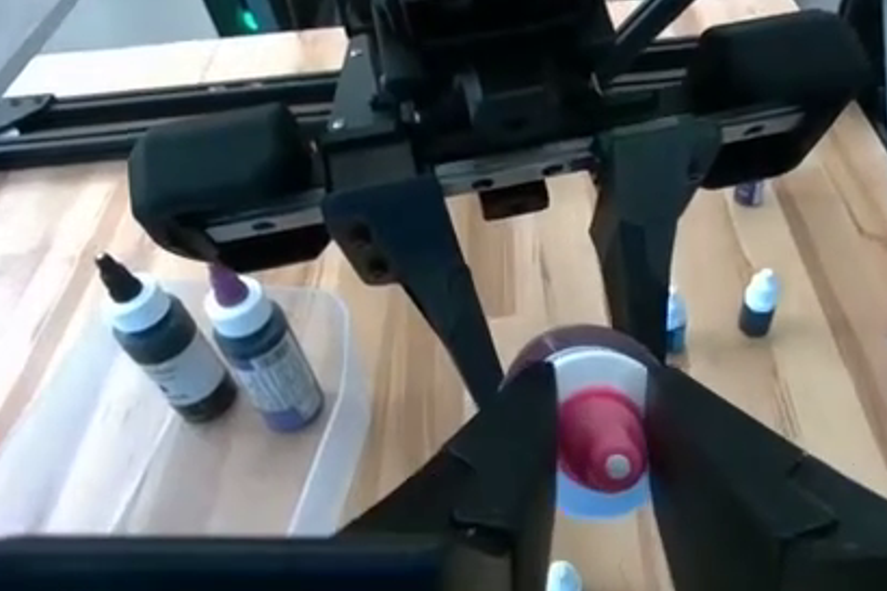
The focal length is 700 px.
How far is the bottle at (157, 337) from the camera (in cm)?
33.1
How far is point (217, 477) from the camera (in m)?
0.388
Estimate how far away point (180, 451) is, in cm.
40.0
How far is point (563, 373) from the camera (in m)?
0.108
